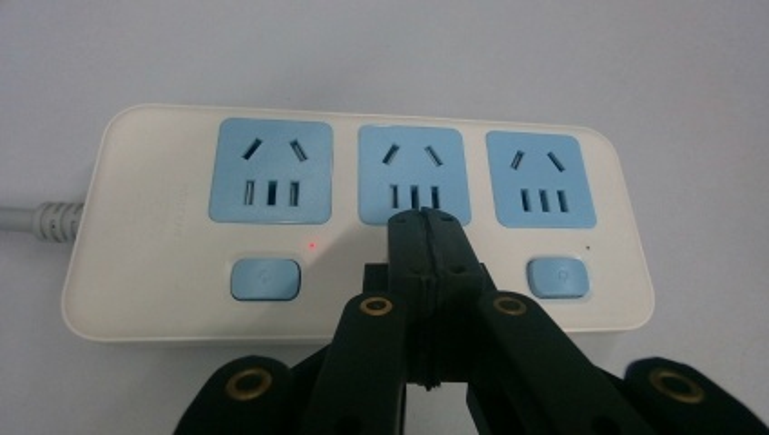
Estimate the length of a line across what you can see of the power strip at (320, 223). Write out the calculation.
Real span ≈ 16.5 cm
Edges: (82, 223), (633, 223)
Span in the image = 633 - 82 = 551 px
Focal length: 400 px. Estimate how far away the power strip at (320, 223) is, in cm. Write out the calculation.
Depth = focal length * real span / span in the image = 400 * 16.5 / 551 = 12.0 cm
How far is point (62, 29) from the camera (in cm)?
15.9
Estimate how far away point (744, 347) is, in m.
0.151
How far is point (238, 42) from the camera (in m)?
0.169
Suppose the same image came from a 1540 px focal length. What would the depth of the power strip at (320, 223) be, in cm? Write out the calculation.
Depth = focal length * real span / span in the image = 1540 * 16.5 / 551 = 46.1 cm
